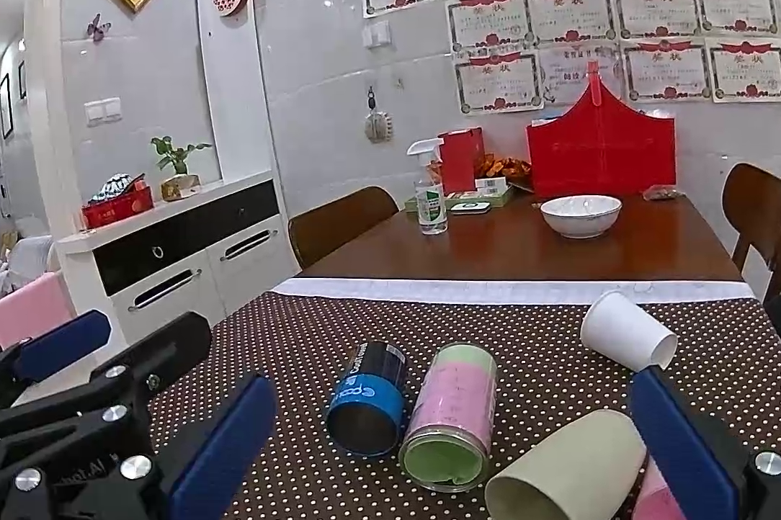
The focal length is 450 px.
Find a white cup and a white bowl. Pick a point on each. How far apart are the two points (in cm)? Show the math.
White cup: pixel (620, 330), depth ≈ 36.8 cm
White bowl: pixel (576, 217), depth ≈ 71.9 cm
Difference in the image plane ≈ 14.3 cm
Depth difference = 71.9 - 36.8 = 35.1 cm
Total distance = sqrt(difference in the image plane^2 + depth difference^2) = sqrt(14.3^2 + 35.1^2) = 37.9 cm
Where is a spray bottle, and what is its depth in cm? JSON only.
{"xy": [428, 187], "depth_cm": 88.7}
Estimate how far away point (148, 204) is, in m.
1.08
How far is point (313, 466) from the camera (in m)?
0.32
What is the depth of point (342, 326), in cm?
55.2
